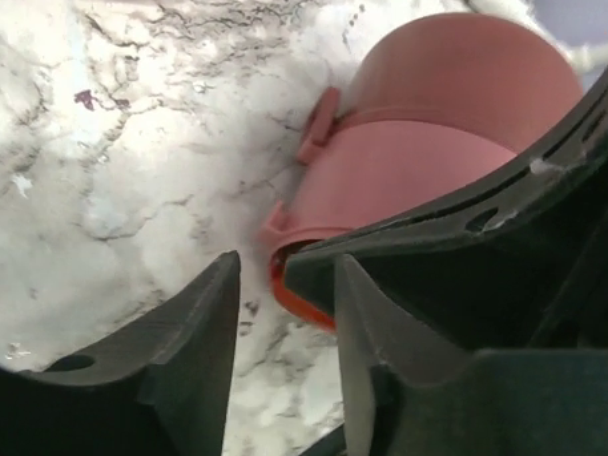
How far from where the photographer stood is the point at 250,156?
0.962 ft

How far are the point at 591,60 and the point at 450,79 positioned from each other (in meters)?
0.485

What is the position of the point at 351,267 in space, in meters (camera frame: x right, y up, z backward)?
(0.012, -0.010, -0.131)

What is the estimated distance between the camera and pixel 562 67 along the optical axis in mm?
257

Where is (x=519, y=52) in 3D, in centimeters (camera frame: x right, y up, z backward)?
(10.4, 8.4, -24.4)

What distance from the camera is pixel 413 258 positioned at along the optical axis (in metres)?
0.146

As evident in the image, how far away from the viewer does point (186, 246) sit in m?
0.262

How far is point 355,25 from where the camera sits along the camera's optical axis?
36.7cm

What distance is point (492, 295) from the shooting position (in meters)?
0.138

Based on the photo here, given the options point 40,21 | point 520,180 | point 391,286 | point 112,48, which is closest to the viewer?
point 520,180

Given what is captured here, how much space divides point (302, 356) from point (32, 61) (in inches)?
8.32

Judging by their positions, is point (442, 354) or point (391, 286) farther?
point (391, 286)

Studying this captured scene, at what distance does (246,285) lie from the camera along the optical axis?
0.289 meters

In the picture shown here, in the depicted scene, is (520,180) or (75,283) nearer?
(520,180)

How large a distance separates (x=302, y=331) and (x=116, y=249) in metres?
0.128

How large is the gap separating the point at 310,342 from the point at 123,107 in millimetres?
175

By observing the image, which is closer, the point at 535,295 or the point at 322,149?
the point at 535,295

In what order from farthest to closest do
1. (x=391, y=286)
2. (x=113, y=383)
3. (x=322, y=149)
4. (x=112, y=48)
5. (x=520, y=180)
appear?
(x=322, y=149) → (x=112, y=48) → (x=391, y=286) → (x=520, y=180) → (x=113, y=383)

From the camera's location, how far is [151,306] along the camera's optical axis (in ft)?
0.811

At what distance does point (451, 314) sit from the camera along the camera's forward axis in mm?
149

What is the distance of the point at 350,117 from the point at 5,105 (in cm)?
15.1

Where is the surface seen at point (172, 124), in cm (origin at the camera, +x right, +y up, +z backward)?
(-6.5, 5.2, -25.8)

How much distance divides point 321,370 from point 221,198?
5.02 inches
